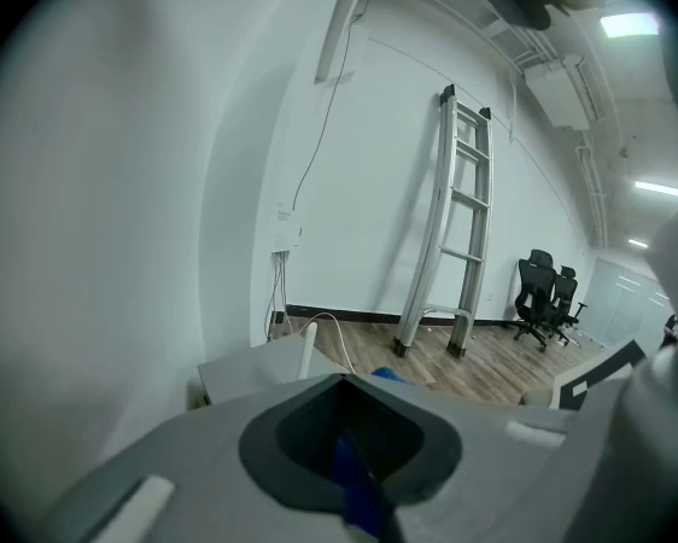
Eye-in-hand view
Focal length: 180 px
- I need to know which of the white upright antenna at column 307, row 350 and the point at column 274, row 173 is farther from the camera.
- The point at column 274, row 173.
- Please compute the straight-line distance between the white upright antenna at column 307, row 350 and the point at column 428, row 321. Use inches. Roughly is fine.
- Roughly 59 inches.
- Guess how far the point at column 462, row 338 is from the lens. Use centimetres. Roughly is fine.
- Roughly 103 centimetres.
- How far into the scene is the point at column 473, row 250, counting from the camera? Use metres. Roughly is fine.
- Roughly 1.05 metres.
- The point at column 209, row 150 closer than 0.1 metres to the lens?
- No.
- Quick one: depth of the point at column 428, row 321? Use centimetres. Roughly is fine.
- Roughly 142 centimetres.
